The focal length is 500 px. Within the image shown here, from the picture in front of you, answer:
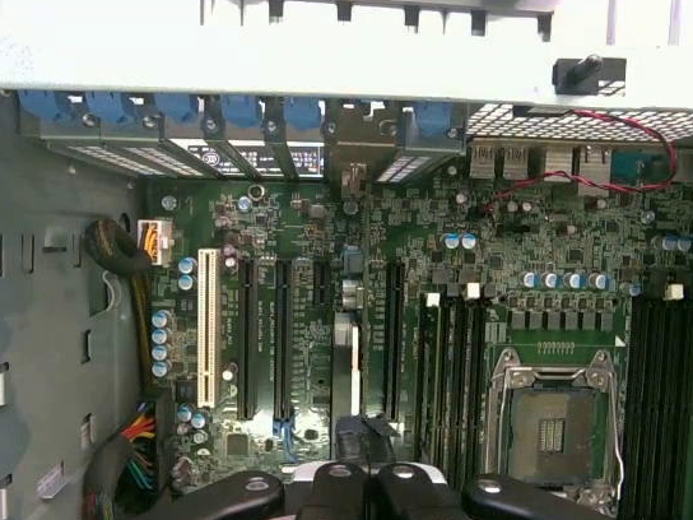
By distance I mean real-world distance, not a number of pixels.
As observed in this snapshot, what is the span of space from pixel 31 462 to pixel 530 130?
0.803 ft

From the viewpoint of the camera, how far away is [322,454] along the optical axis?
0.28m

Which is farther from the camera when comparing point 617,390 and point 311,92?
point 617,390

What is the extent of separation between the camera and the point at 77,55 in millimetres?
125

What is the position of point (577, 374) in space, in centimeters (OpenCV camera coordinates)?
(13.3, 6.6, 28.7)

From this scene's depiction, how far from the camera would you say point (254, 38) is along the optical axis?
0.418ft

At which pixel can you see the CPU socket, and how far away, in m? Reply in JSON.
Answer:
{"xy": [552, 430], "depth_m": 0.289}

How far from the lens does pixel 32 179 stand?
176 mm

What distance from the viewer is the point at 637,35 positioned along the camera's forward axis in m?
0.30

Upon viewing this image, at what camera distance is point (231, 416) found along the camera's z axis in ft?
0.92

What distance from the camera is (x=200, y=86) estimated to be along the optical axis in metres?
0.13

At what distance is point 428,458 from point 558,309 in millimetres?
113

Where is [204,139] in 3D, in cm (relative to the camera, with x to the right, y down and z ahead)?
(-4.8, -4.1, 17.1)

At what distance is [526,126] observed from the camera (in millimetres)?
226

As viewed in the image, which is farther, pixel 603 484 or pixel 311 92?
pixel 603 484

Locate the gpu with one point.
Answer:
(345, 358)

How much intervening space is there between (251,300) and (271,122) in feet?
0.43

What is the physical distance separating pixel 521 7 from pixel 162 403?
11.96 inches

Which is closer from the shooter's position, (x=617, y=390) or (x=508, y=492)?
(x=508, y=492)
